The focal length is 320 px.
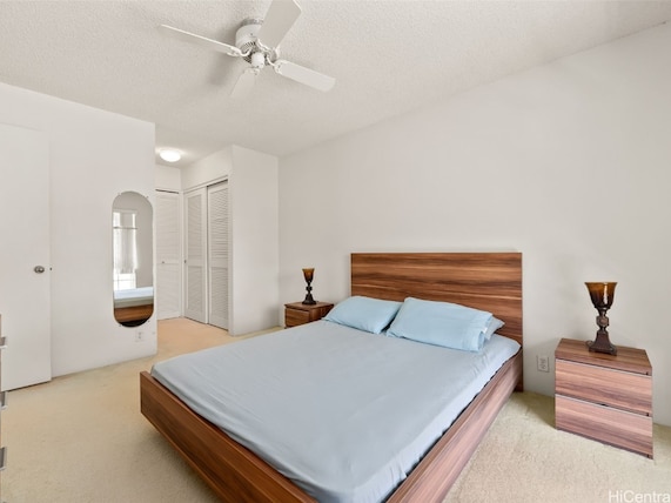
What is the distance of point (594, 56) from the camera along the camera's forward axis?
2.24 metres

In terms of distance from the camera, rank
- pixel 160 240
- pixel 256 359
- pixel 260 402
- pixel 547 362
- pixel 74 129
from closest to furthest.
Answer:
pixel 260 402, pixel 256 359, pixel 547 362, pixel 74 129, pixel 160 240

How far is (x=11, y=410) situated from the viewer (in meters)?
2.25

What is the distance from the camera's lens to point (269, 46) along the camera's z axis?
6.10 ft

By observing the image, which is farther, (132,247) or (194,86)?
(132,247)

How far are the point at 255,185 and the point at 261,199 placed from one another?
205mm

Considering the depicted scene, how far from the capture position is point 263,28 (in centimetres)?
169

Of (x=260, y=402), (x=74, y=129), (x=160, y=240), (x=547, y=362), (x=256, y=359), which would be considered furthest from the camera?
(x=160, y=240)

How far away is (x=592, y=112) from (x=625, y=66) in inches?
11.8

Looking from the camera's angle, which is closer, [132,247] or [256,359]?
[256,359]

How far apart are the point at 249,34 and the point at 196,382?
2002mm

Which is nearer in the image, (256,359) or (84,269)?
(256,359)

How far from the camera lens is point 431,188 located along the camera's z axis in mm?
3025

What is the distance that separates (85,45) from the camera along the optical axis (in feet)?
6.85

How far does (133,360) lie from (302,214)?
2.50 meters

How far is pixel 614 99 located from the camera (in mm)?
2172

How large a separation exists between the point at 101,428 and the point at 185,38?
7.91 ft

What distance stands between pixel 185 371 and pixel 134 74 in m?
2.25

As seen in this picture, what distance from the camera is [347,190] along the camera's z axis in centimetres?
372

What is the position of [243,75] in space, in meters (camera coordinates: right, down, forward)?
(-0.60, -1.15, 2.09)

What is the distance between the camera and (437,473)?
1.27m

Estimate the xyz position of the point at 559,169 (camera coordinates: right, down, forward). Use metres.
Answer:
(1.63, -0.59, 2.37)

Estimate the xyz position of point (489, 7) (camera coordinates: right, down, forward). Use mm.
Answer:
(871, -1382, 1839)
